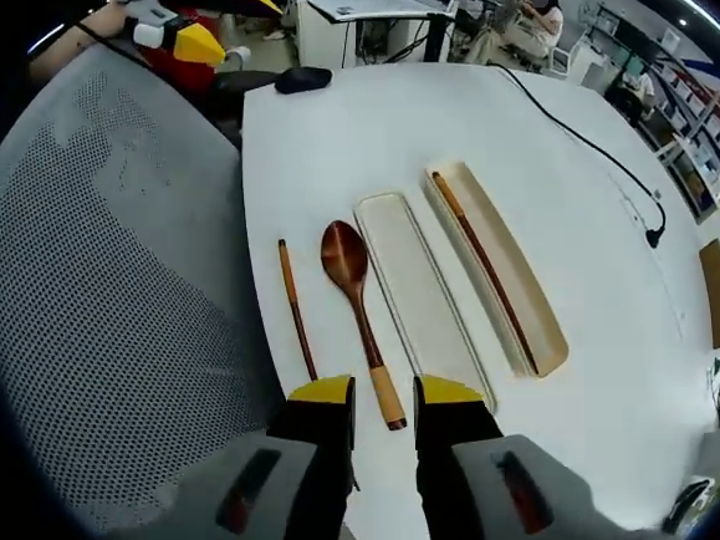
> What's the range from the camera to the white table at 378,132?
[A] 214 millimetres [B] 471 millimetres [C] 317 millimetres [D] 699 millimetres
C
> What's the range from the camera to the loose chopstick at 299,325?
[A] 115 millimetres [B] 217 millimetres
B
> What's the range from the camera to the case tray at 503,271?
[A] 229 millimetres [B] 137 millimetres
A
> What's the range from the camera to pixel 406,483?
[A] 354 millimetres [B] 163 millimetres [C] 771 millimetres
B
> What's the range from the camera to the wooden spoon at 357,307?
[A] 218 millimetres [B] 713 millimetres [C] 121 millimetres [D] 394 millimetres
A
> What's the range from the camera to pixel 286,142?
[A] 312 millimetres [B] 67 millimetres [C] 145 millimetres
A
